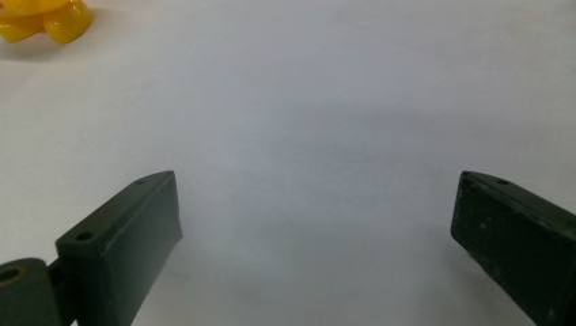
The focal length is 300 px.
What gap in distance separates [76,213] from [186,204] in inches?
2.29

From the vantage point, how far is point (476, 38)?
166 millimetres

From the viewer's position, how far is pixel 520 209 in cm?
7.0

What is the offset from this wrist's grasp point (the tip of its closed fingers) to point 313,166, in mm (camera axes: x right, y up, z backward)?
(3, 7, -26)

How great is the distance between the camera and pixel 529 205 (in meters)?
0.070

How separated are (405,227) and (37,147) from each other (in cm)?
21.0

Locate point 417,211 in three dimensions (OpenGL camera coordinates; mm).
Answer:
(53, -19, -119)

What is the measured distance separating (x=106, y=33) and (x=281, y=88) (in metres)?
0.175

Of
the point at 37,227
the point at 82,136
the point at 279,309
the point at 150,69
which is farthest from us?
the point at 150,69

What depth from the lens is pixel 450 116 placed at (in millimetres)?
141

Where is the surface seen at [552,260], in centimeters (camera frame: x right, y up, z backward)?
(5.7, -2.1, -6.3)

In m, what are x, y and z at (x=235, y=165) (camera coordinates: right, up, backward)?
(-0.025, -0.001, -0.146)

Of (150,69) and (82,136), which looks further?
(150,69)

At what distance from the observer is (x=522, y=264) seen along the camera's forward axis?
6.9 cm

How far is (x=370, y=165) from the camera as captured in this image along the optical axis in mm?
134

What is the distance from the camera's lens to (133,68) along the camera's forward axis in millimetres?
206

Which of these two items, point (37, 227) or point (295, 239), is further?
point (37, 227)

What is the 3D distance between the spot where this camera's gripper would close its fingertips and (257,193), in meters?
0.033

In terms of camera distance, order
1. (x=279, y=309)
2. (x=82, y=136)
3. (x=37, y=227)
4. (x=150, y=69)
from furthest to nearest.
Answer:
(x=150, y=69) > (x=82, y=136) > (x=37, y=227) > (x=279, y=309)

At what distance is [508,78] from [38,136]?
271 millimetres

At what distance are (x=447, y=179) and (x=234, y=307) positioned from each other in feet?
0.331

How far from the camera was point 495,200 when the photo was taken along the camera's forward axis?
0.075 m

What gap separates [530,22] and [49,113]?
0.987ft

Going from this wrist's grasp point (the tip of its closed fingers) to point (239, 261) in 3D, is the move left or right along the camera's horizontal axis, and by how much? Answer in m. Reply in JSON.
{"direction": "left", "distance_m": 0.028}

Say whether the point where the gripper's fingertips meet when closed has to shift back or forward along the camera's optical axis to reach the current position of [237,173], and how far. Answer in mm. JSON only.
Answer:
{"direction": "forward", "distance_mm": 31}

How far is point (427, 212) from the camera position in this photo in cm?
11.8

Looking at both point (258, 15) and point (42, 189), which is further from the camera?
point (258, 15)
